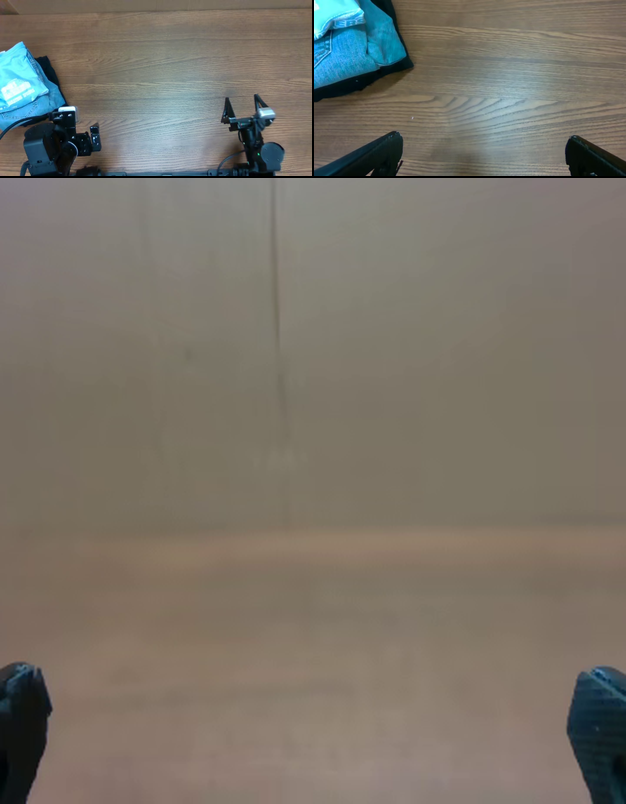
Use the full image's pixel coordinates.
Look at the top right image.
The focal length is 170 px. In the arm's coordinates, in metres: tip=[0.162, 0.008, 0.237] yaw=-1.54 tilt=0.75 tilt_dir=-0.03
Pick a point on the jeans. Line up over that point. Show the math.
Jeans: pixel (346, 58)
Where the gripper would land: (477, 135)
Error right in the picture ~ -0.182 m
Error up in the picture ~ 0.100 m
Picture right, in the arm's axes = (cos(yaw), sin(yaw)) = (cos(-1.54), sin(-1.54)) = (0.031, -1.000)
Picture up, in the arm's axes = (-sin(yaw), cos(yaw)) = (1.000, 0.031)
Move = error right * picture right + error up * picture up = -0.182 * (0.031, -1.000) + 0.100 * (1.000, 0.031) = (0.094, 0.185) m
Target = tip + move = (0.162, 0.008) + (0.094, 0.185) = (0.256, 0.193) m
Length of the move = sqrt(0.094**2 + 0.185**2) = 0.208 m
Lined up to begin with (within 0.02 m)? 0.208 >= 0.02, so no
